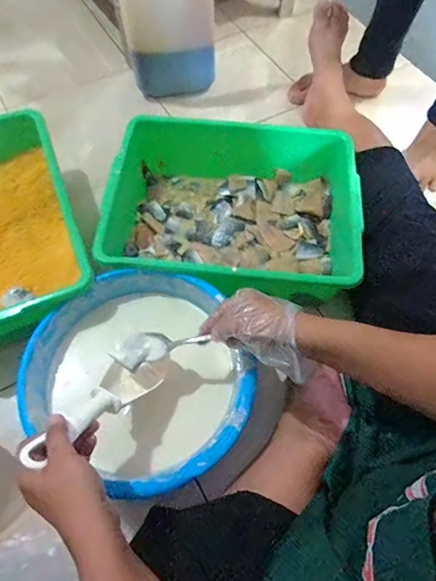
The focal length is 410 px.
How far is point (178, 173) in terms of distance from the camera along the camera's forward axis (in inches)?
31.49

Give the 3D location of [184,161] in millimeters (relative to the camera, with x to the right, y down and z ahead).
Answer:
(-62, -244, 781)

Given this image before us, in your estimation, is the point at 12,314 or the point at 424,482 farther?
the point at 12,314

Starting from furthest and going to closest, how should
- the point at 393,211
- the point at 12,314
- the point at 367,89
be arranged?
the point at 367,89 > the point at 393,211 > the point at 12,314

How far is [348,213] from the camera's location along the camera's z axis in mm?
656

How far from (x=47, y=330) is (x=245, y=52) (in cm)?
80.3

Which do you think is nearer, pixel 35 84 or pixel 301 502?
pixel 301 502

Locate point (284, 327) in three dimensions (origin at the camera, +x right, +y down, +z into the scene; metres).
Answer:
(0.068, 0.038, 0.415)

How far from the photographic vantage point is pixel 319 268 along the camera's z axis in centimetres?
68.0

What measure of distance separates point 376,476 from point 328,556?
0.101m

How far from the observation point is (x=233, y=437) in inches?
18.88

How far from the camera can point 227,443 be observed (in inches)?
18.74

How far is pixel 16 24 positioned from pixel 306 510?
1.250 m

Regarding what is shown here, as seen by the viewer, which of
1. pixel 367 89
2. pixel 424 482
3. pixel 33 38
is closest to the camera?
pixel 424 482

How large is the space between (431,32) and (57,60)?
130.0cm

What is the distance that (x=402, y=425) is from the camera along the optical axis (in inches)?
18.55

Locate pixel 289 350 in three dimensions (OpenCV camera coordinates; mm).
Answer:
(74, 61, 415)

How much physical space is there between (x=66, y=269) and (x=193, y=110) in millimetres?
488

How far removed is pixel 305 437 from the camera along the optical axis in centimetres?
52.5

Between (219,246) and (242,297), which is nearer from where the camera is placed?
(242,297)

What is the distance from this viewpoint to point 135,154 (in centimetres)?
73.3

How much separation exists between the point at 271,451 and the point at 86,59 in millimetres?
980

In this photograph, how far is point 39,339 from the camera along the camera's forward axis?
54.4cm
